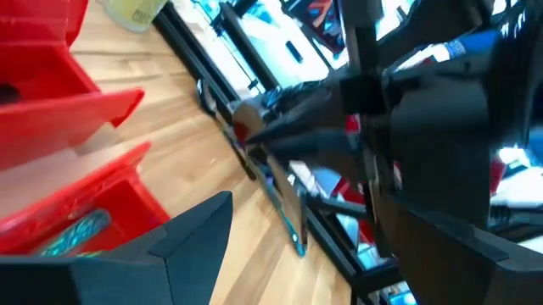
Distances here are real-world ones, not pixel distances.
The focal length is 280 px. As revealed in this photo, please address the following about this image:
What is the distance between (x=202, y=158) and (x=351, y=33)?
0.317 metres

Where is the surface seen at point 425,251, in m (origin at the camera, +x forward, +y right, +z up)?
(0.070, 0.039, -0.025)

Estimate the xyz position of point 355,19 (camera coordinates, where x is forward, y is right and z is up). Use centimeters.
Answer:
(13.8, 4.1, 6.9)

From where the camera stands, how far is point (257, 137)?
19.2 centimetres

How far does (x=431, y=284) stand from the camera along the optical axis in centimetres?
6.8

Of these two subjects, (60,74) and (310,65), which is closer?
(60,74)

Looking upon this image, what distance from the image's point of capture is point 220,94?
52.5 centimetres

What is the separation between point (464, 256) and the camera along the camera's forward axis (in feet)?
0.194

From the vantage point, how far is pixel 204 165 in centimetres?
41.5

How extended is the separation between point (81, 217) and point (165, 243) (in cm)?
23.6

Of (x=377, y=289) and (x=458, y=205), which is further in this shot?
(x=377, y=289)

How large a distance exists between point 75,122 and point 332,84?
0.678 feet

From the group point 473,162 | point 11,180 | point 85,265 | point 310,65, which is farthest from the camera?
point 310,65

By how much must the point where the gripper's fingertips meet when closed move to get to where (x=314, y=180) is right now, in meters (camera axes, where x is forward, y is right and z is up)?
(0.575, 0.090, -0.042)

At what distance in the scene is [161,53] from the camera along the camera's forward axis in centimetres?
47.8

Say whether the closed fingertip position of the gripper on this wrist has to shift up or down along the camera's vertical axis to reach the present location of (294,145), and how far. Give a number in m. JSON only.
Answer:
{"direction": "up", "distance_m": 0.026}

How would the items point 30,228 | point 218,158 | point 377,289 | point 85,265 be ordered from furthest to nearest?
point 377,289, point 218,158, point 30,228, point 85,265

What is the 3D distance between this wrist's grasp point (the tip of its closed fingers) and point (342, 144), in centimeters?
7.7

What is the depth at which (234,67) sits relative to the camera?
0.699 m

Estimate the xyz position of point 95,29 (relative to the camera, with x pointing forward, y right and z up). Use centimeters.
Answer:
(38.4, -25.2, 17.8)

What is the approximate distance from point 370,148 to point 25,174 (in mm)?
279

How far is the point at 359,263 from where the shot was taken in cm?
57.9

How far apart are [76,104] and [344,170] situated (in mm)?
193

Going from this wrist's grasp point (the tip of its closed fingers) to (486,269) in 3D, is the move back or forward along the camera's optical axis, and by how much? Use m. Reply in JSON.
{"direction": "back", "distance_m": 0.056}

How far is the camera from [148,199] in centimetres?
25.2

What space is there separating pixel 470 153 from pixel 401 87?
0.183 ft
